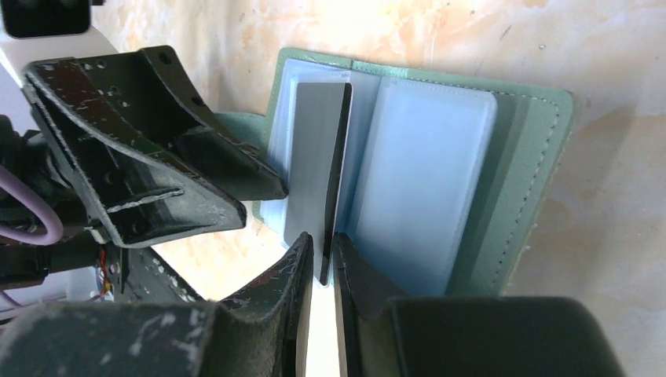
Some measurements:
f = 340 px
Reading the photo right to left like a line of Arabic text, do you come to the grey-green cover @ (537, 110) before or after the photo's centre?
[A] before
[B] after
A
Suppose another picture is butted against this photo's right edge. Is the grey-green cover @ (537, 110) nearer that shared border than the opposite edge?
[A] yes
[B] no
A
